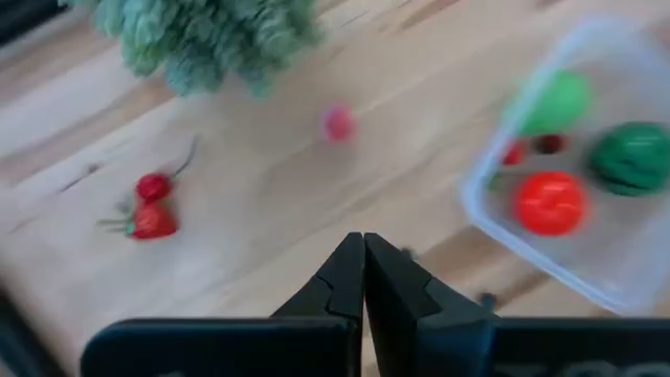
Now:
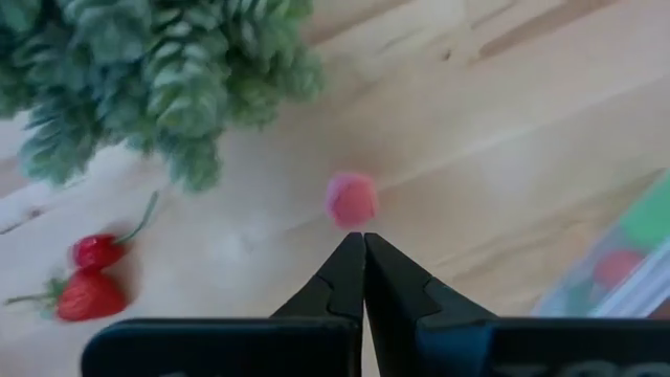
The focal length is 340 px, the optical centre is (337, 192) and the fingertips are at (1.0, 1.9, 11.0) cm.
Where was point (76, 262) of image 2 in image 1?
[140, 195]
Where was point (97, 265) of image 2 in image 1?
[156, 196]
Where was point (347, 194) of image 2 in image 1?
[337, 117]
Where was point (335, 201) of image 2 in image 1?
[329, 124]
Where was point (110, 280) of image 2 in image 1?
[166, 207]
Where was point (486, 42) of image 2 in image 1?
[406, 19]
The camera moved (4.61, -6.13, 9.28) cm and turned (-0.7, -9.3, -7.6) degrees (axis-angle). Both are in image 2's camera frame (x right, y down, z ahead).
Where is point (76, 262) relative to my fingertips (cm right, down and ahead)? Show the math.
Match in image 1: (140, 195)
Lens distortion: small
Without the rotation = (140, 195) rotated by (0.7, 9.3, 7.6) degrees = (209, 170)
Disparity in x = 209 − 76 = 133 px
Pixels from centre = 209 − 337 = -128 px
Depth = (focal length × move right − pixels from centre × move ahead) ÷ disparity = (340 × 4.61 − (-128) × 9.28) ÷ 133 = (1567.4 − (-1187.84)) ÷ 133 = 2755.24 ÷ 133 = 20.7 cm
Right of the camera ≈ -16.1 cm
Down from the camera ≈ 4.4 cm
From the fingertips = (right, down, depth) − fingertips = (-16.1, 4.4, 20.7) − (1.0, 1.9, 11.0) = (-17.1, 2.5, 9.7) cm
Between the fingers? no
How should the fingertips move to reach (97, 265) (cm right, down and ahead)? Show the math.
Match in image 1: (156, 196)
Lens distortion: small
Without the rotation = (156, 196) rotated by (0.7, 9.3, 7.6) degrees = (223, 173)
Disparity in x = 223 − 97 = 126 px
Pixels from centre = 223 − 337 = -114 px
Depth = (focal length × move right − pixels from centre × move ahead) ÷ disparity = (340 × 4.61 − (-114) × 9.28) ÷ 126 = (1567.4 − (-1057.92)) ÷ 126 = 2625.32 ÷ 126 = 20.8 cm
Right of the camera ≈ -14.8 cm
Down from the camera ≈ 4.6 cm
From the fingertips = (right, down, depth) − fingertips = (-14.8, 4.6, 20.8) − (1.0, 1.9, 11.0) = (-15.8, 2.7, 9.8) cm
Between the fingers? no
